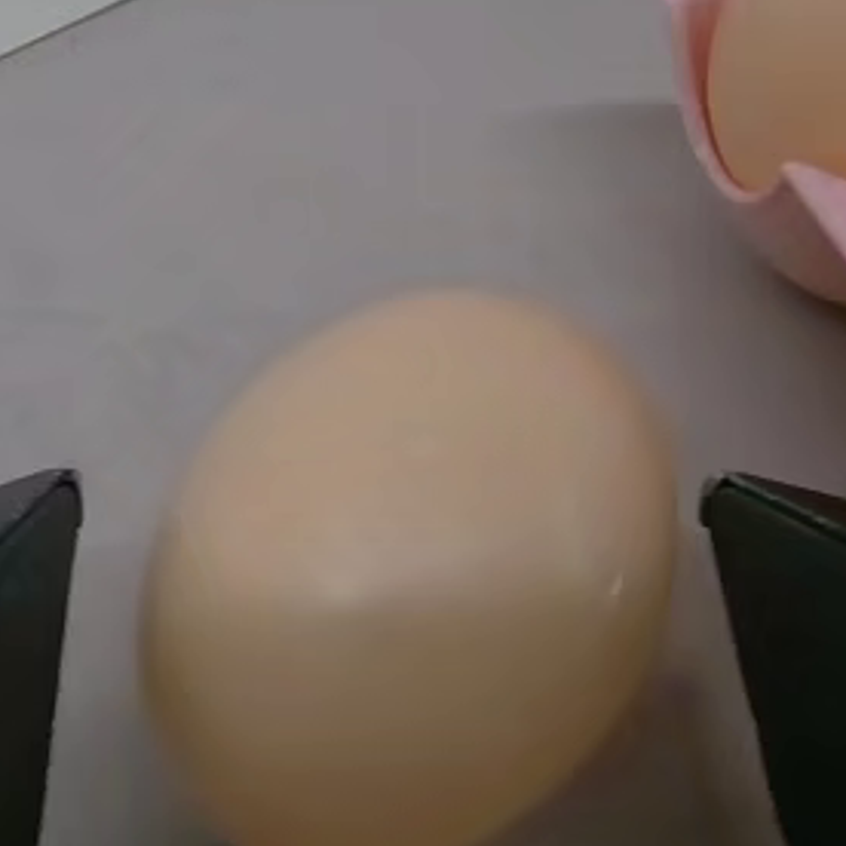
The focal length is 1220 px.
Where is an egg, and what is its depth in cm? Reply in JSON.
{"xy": [406, 602], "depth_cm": 8.3}
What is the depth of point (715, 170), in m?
0.114
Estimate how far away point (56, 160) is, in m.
0.159
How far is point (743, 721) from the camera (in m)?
0.098
